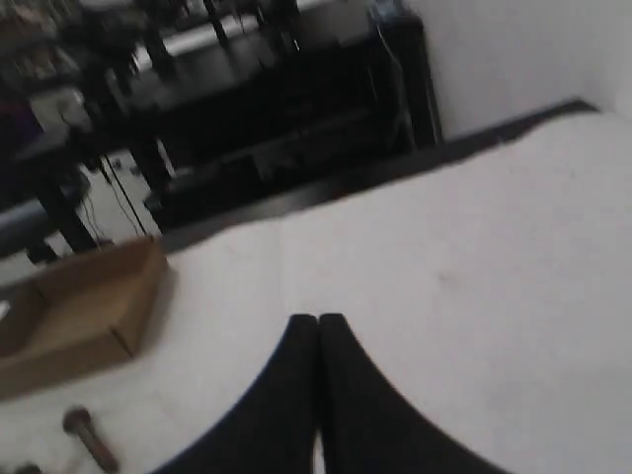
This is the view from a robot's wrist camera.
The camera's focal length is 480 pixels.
Operator: Check whether the distance from the camera to point x=494, y=17 exceeds 40 cm.
Robot: yes
Operator: Given 24 cm, is point x=199, y=328 nearer the camera than that?
Robot: no
Operator: Please give distance of point x=434, y=252 from point x=286, y=376. Give it in cm.
Robot: about 30.8 cm
Operator: Distance, point x=439, y=42 to point x=462, y=287, in cm?
Robot: about 81.7 cm
Operator: how far past point x=434, y=252 is point x=439, y=42, depth-wise
Give it in cm.
Robot: about 65.0 cm
Operator: How far away does point x=377, y=230 sit from the point where this was shot, in cm?
Robot: about 42.2 cm
